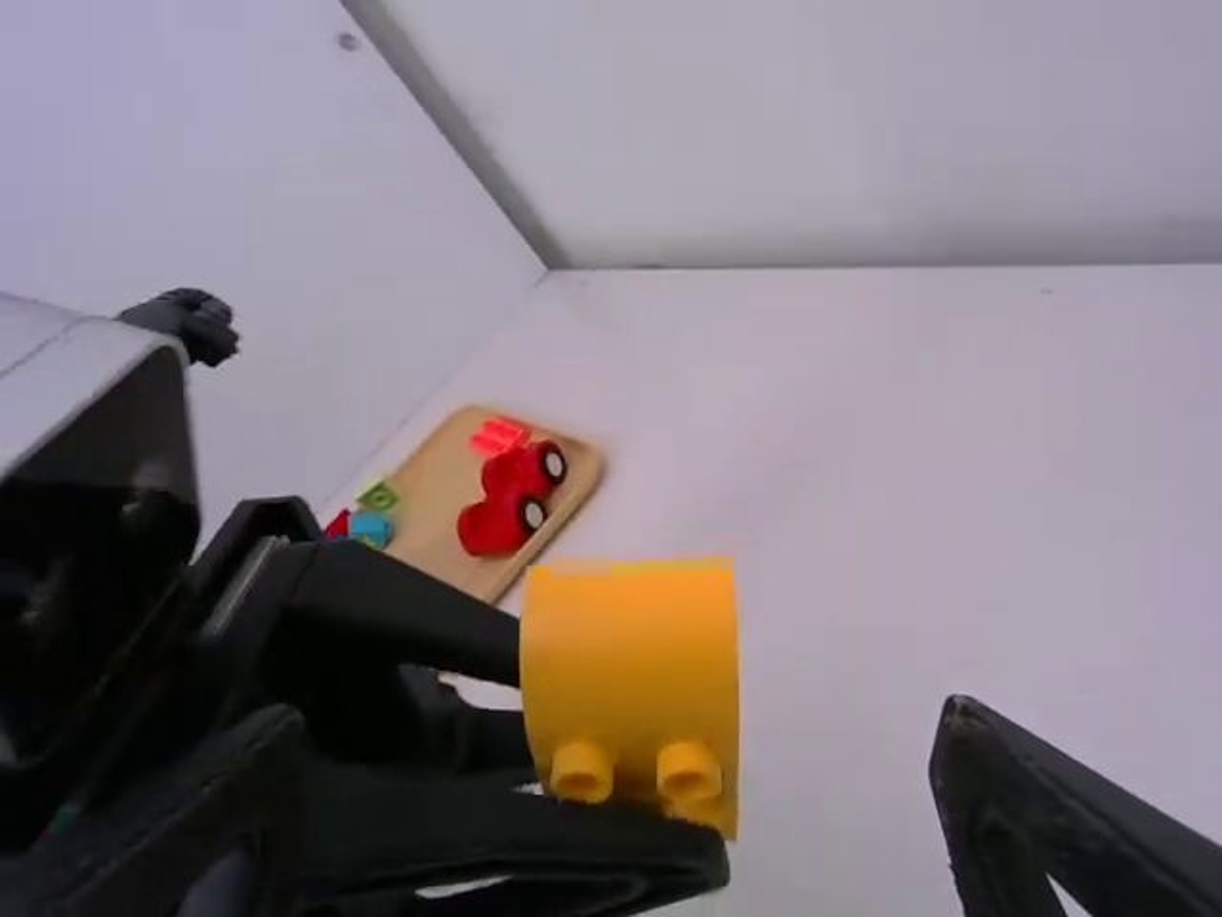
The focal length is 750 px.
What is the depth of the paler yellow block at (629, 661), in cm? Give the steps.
Physical size ~ 3.6 cm
Edges: (629, 564), (629, 799)
Size in pixels = 799 - 564 = 235 px
Distance from the camera = focal length * physical size / size in pixels = 750 * 3.6 / 235 = 11.5 cm
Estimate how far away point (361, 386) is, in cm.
78.7
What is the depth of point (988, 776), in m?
0.080
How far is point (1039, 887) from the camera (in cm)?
7.9
